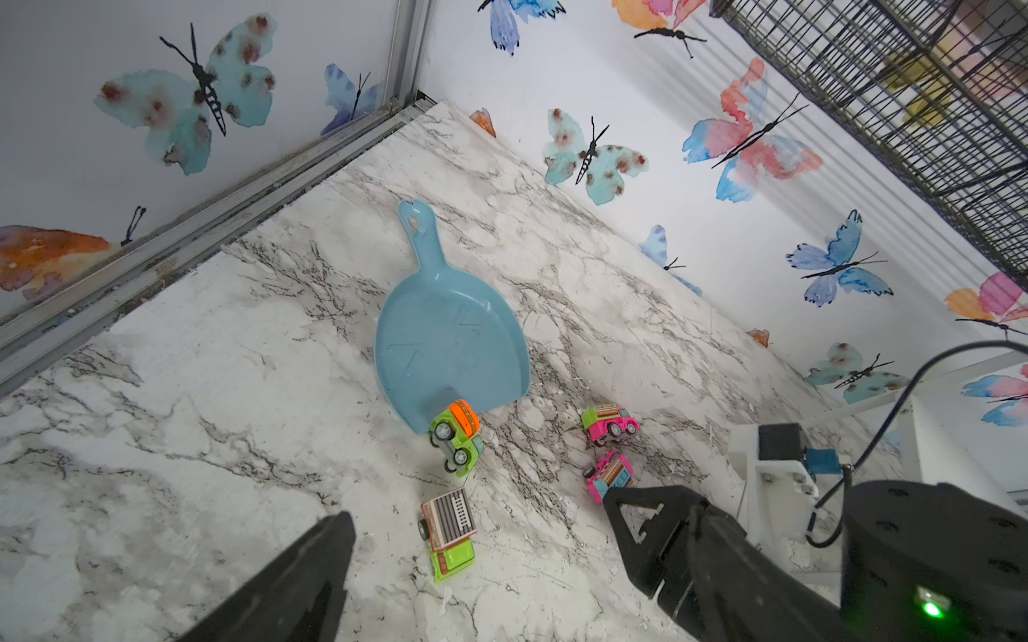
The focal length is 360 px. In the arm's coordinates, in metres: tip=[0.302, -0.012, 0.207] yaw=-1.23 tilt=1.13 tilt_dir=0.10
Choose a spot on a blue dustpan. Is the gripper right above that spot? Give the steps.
Blue dustpan: pixel (451, 351)
Going straight down, the gripper lands at: (385, 569)
Offset right in the picture ≈ 0.025 m
Offset up in the picture ≈ 0.161 m
Picture right, in the arm's axes = (cos(yaw), sin(yaw)) = (cos(-1.23), sin(-1.23)) = (0.334, -0.942)
Picture up, in the arm's axes = (-sin(yaw), cos(yaw)) = (0.942, 0.334)
Move = offset right × picture right + offset up × picture up = 0.025 × (0.334, -0.942) + 0.161 × (0.942, 0.334) = (0.160, 0.030) m
New position = tip + move = (0.302, -0.012) + (0.160, 0.030) = (0.462, 0.018) m
Distance to move = √(0.160² + 0.030²) = 0.163 m
Lined up (within 0.02 m)? 0.163 ≥ 0.02, so no
